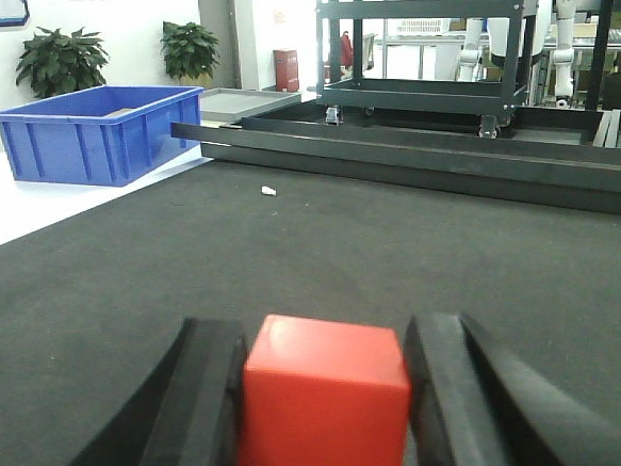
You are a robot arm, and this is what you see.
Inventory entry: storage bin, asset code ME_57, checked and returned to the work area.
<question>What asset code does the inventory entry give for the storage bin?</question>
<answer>The storage bin's asset code is ME_57.</answer>
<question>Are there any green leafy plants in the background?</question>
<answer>Yes, there are.</answer>
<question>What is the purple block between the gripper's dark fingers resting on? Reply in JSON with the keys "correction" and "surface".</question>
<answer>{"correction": "the block between the fingers is red-orange, not purple", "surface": "dark grey tabletop or mat"}</answer>
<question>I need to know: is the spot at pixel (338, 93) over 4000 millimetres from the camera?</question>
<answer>Nope</answer>
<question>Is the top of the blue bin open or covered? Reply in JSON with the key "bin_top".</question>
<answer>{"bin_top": "open"}</answer>
